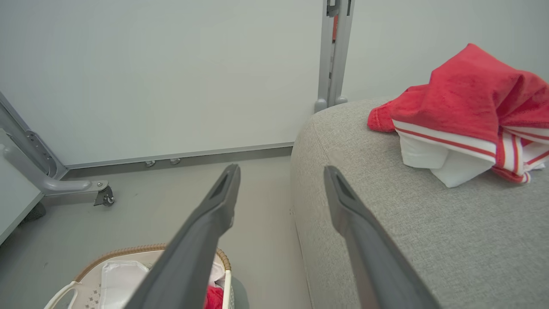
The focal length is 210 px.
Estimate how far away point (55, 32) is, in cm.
49.7
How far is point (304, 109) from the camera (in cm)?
69.9
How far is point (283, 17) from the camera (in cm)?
53.3
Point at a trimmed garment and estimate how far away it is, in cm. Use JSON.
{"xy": [467, 94], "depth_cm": 17.8}
